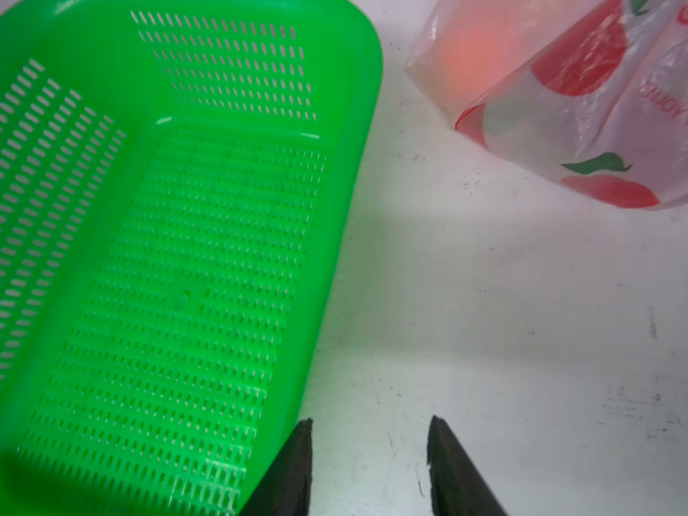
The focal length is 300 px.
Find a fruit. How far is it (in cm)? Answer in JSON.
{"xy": [580, 60], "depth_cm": 17.4}
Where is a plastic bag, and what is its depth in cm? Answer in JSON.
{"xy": [639, 99], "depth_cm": 16.3}
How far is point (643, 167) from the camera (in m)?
0.178
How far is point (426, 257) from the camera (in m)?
0.236
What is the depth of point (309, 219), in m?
0.247
